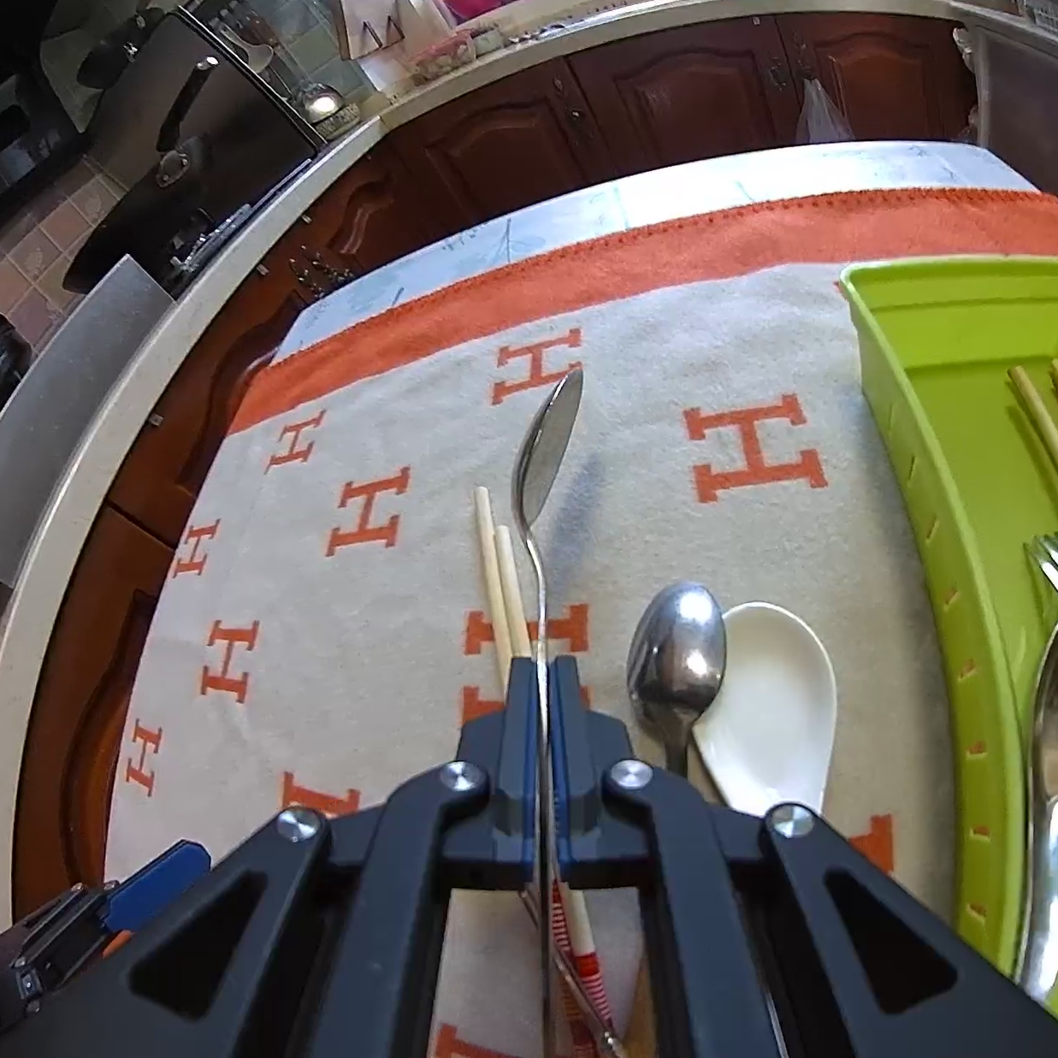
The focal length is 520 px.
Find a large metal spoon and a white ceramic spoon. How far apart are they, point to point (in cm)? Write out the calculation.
Large metal spoon: at (677, 650), depth: about 13.7 cm
White ceramic spoon: at (763, 739), depth: about 12.4 cm
Difference across the image: about 3.2 cm
Depth difference = 13.7 - 12.4 = 1.3 cm
Straight-line distance = sqrt(difference across the image^2 + depth difference^2) = sqrt(3.2^2 + 1.3^2) = 3.5 cm
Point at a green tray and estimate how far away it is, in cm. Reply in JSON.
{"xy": [944, 330], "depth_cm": 14.1}
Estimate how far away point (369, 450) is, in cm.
27.1
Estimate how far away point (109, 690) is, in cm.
32.1
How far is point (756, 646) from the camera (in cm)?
13.5
